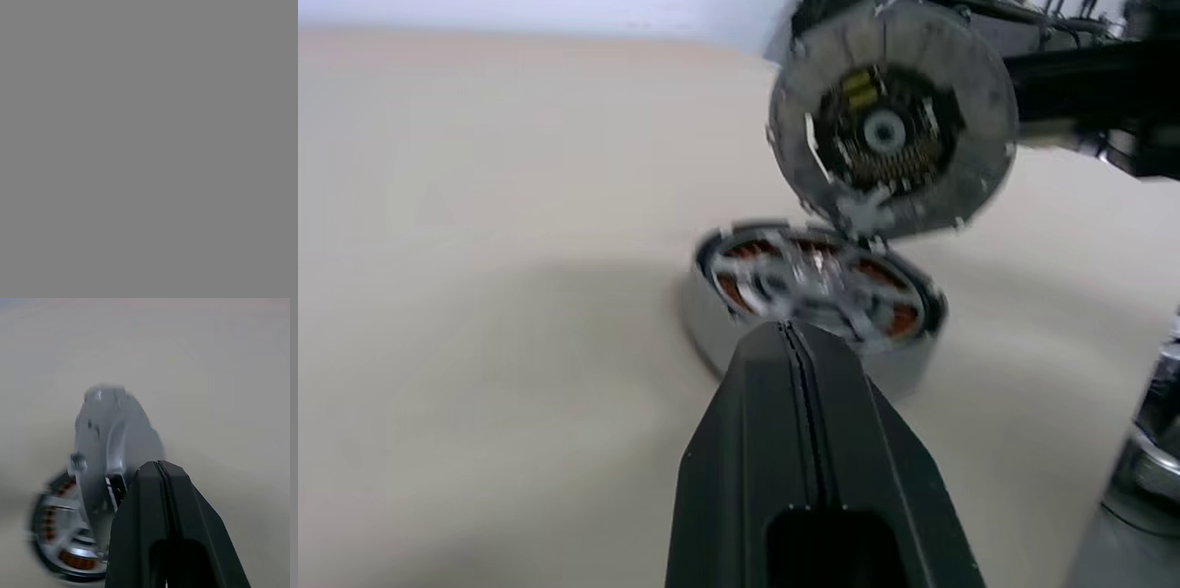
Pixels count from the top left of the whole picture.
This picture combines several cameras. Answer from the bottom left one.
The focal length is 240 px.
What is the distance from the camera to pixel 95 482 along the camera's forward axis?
8.7cm

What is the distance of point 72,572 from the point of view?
0.465 feet

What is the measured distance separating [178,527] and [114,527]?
1.7 centimetres

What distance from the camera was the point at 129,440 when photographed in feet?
0.340

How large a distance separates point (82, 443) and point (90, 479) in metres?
0.013

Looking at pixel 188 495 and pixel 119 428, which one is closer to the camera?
pixel 188 495

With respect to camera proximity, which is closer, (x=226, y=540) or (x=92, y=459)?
(x=226, y=540)

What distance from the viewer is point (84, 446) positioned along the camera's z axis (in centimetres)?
8.4

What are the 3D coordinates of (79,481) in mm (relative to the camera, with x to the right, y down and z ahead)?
(-22, 13, 79)

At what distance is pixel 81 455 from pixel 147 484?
0.087ft

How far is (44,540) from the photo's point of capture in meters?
0.149

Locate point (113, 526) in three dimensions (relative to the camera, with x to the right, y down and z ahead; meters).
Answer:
(-0.008, 0.022, 0.063)

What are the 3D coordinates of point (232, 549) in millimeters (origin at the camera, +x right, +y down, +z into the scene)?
(21, 26, 60)

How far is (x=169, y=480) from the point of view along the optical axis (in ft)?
0.242

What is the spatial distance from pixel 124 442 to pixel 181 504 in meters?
0.042

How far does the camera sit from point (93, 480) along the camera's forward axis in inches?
3.36

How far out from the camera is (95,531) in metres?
0.084

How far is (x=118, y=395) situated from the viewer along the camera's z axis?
0.105 metres

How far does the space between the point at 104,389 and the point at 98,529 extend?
0.056 metres
